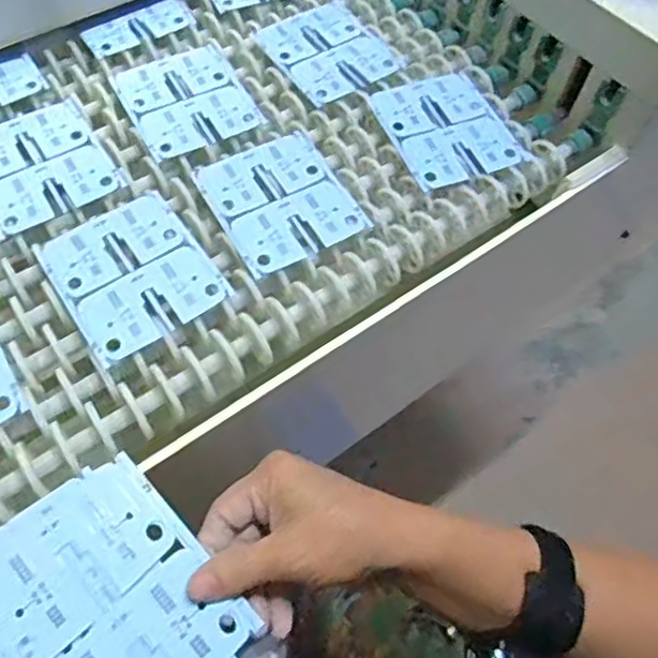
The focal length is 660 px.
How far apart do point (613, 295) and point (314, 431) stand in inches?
31.74

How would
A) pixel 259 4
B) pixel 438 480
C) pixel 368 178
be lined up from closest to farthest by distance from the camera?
pixel 368 178, pixel 259 4, pixel 438 480

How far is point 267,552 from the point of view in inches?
14.10

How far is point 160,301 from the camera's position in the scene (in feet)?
1.55

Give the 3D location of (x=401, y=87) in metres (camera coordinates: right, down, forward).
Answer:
(0.067, -0.224, 0.598)

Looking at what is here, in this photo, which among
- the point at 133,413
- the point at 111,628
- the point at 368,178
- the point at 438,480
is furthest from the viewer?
the point at 438,480

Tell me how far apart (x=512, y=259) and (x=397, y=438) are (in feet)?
1.60

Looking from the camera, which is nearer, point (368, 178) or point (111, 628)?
point (111, 628)

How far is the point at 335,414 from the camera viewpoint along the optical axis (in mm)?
1403

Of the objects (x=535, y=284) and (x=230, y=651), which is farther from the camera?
(x=535, y=284)

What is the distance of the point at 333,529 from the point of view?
0.36 meters

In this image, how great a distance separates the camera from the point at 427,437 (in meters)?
1.45

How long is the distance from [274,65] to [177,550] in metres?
0.44

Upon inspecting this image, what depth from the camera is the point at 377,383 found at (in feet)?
4.66

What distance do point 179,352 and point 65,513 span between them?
136 millimetres

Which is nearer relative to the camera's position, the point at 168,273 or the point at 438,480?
the point at 168,273

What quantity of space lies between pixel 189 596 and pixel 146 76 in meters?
0.45

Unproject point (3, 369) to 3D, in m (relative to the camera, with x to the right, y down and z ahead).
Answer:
(-0.218, 0.026, 0.441)

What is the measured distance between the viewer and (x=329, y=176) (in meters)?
0.55

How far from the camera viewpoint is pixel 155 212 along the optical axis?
0.51 meters

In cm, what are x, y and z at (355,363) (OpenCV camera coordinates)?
(5.5, 6.9, 140.9)

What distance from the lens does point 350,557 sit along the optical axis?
355 mm

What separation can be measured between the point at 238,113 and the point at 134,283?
19.5 cm
